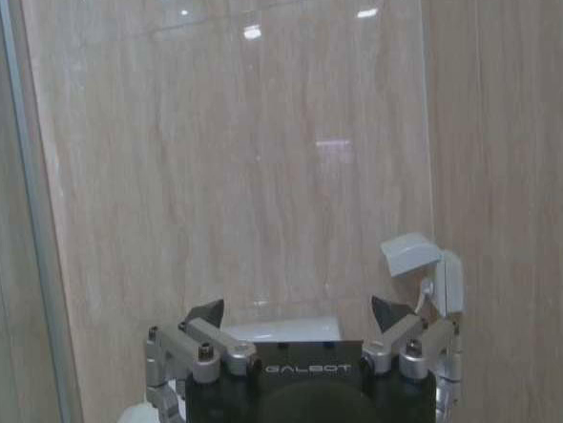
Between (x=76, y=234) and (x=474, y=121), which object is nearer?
(x=474, y=121)

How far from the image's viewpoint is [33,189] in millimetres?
857

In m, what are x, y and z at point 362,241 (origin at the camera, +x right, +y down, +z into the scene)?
(0.208, 0.057, 0.795)

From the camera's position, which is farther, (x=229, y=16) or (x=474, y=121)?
(x=229, y=16)

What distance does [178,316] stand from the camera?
0.86m

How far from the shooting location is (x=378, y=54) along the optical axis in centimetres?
76.4

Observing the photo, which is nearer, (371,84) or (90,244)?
(371,84)

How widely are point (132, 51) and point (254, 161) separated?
392mm

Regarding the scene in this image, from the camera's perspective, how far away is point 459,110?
1.985 ft

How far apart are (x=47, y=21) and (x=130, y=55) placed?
0.24 m

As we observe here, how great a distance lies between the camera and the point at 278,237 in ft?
2.68

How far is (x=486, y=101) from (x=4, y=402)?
46.86 inches

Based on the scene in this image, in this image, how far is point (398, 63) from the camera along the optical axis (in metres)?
0.76

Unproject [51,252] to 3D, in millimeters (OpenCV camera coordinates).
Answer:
(-647, 87, 874)

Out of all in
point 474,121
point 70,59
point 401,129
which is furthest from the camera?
point 70,59

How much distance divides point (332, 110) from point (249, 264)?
0.37 meters

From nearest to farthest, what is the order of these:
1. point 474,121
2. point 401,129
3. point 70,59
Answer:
point 474,121 < point 401,129 < point 70,59

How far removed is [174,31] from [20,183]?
51.6 centimetres

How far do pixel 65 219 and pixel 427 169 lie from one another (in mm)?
985

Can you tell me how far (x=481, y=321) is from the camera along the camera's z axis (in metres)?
0.57

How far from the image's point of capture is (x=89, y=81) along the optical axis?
84.0 cm

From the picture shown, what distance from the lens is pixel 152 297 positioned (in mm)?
868

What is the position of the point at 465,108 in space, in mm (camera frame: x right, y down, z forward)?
(349, -147, 579)
